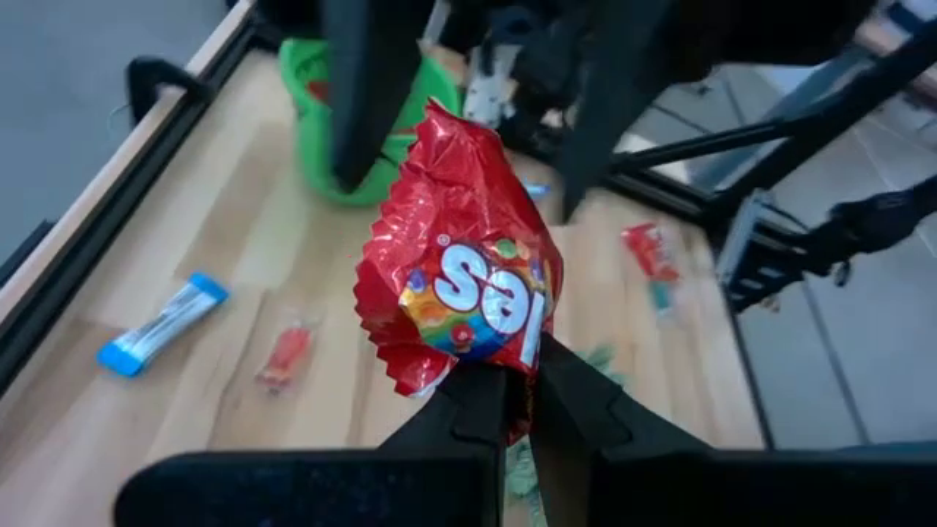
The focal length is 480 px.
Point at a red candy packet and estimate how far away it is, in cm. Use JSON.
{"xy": [460, 268], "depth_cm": 8.4}
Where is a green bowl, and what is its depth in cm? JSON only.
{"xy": [303, 53], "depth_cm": 44.7}
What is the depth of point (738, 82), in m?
3.342
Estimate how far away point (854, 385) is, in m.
2.230
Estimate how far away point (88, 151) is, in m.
1.327
